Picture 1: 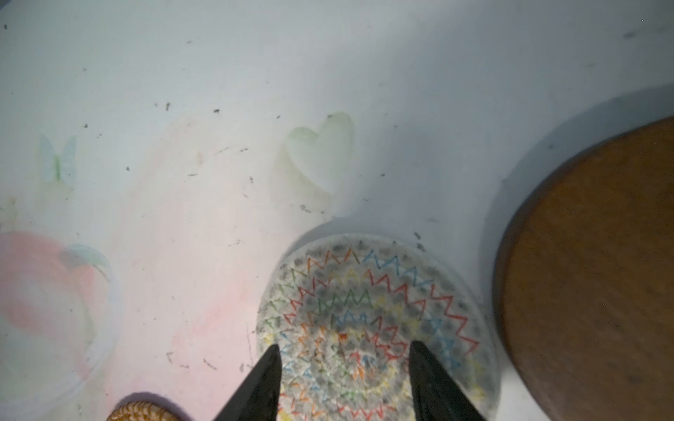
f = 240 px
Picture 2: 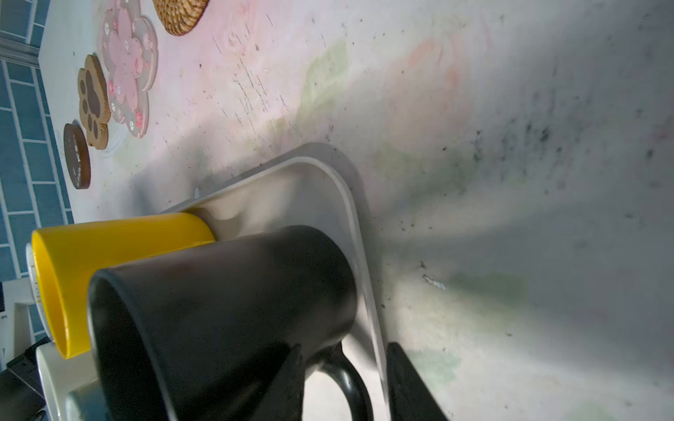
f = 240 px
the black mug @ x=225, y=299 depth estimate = 86 mm
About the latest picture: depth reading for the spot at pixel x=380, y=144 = 127 mm
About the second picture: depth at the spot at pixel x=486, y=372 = 113 mm
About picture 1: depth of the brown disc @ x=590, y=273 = 78 mm
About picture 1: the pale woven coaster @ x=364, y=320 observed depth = 106 mm
